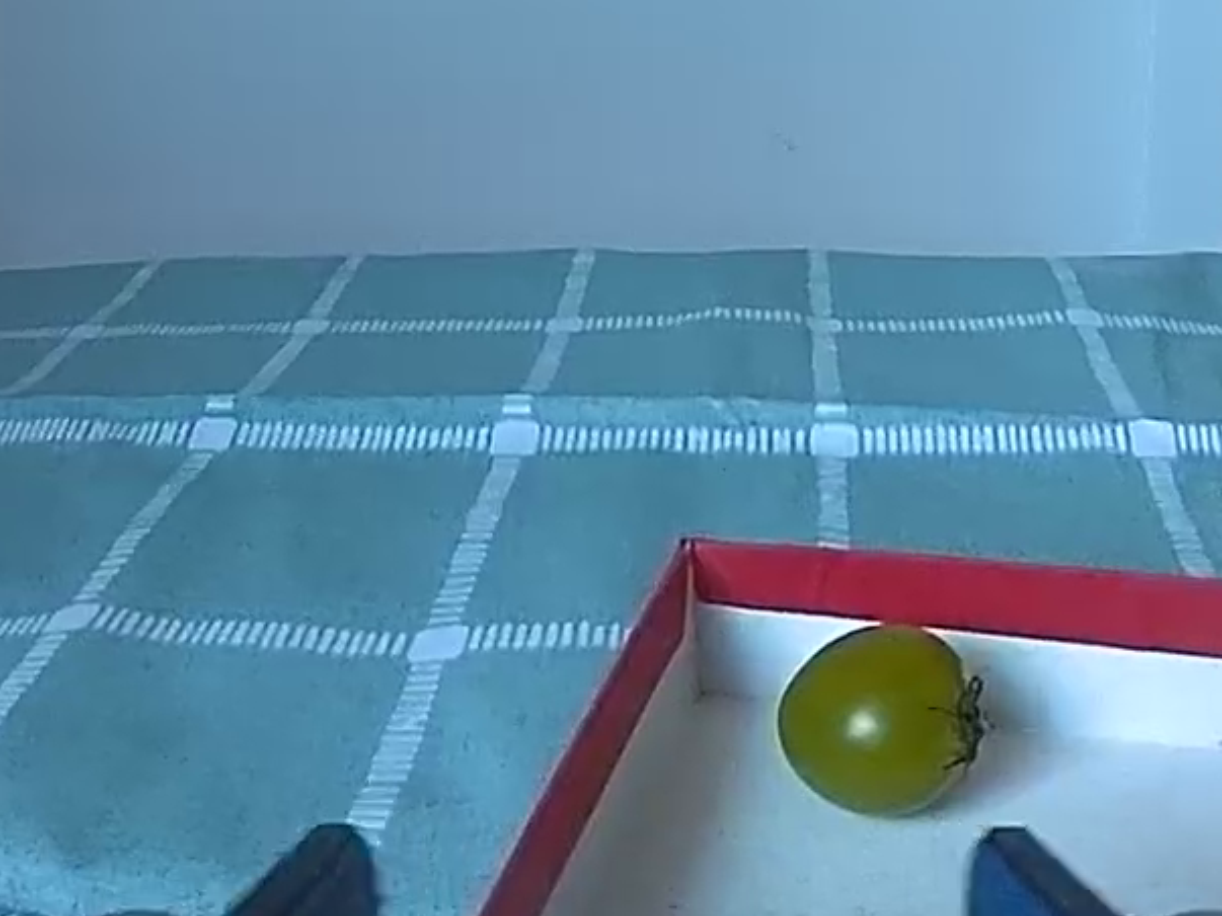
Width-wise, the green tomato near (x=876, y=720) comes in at 3.7 cm.
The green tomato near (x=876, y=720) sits 25.7 cm from the camera.
